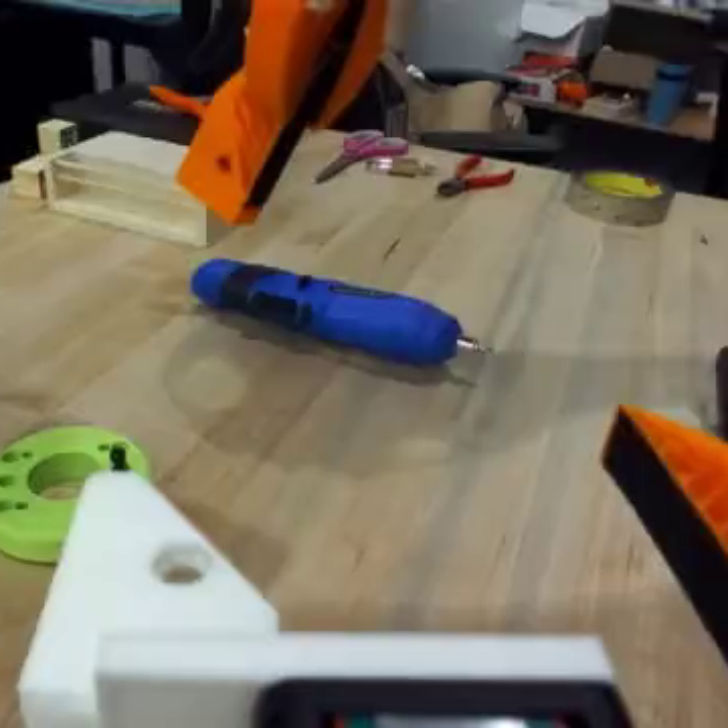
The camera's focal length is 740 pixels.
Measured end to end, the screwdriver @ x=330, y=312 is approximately 22.1 cm.
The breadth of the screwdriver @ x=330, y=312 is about 4.5 cm.
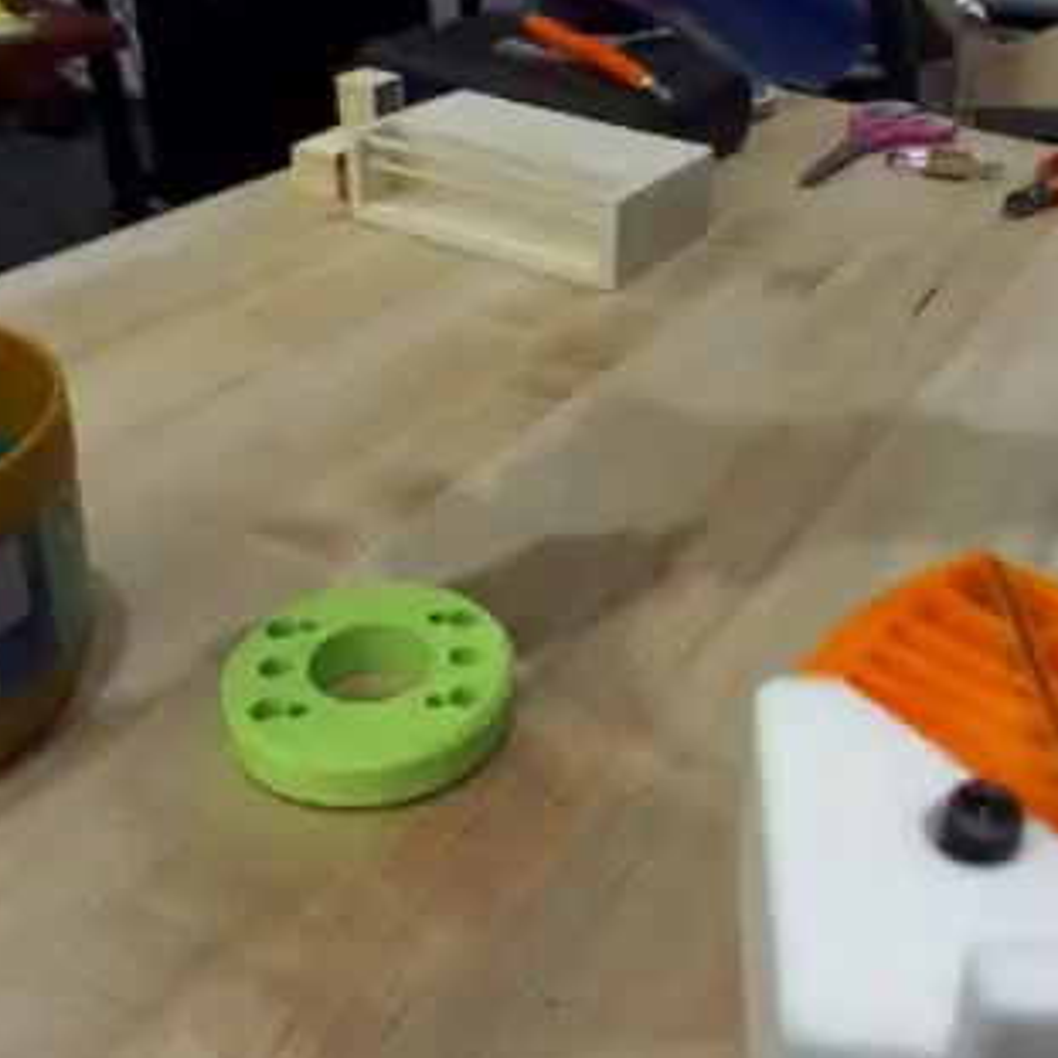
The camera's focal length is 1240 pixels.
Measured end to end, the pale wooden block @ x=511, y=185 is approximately 21.0 cm.
